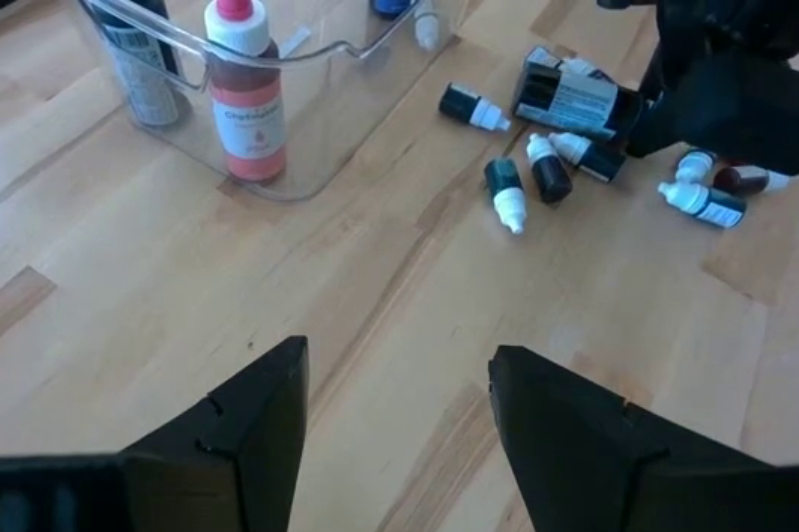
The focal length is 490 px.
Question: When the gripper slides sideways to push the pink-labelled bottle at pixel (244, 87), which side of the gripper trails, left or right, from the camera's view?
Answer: right

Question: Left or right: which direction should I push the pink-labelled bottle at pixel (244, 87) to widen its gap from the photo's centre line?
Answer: left

